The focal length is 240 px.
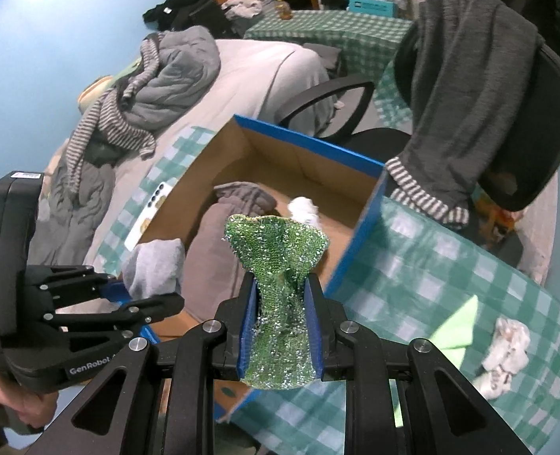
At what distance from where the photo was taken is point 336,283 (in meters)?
0.275

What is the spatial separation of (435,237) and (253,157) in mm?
309

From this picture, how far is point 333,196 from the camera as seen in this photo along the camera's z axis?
1.131 feet

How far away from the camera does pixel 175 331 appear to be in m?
0.303

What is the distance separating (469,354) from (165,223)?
0.451 m

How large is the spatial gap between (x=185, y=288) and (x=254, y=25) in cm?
198.7

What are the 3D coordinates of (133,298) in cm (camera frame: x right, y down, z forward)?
(-11.7, 5.8, 16.4)

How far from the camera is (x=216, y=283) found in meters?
0.316

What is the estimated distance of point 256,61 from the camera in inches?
38.81

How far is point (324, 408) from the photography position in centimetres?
24.8

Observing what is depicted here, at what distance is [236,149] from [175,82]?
0.810 m

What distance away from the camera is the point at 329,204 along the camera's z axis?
1.127 feet

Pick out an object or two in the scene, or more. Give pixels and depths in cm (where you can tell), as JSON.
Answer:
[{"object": "lime-green cloth", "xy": [459, 330], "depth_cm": 22.3}, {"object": "white crumpled cloth", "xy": [504, 353]}, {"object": "checked tablecloth", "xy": [429, 280], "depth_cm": 26.8}, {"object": "sparkly green cloth", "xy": [279, 256], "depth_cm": 12.5}, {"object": "grey sweater", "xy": [469, 94], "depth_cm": 32.7}]

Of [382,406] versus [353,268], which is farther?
[353,268]

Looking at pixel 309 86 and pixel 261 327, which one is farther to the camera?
pixel 309 86

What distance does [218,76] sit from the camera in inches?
40.50

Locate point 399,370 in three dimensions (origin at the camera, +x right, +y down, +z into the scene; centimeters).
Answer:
(3.9, 4.8, 6.4)

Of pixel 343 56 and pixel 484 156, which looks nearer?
pixel 484 156
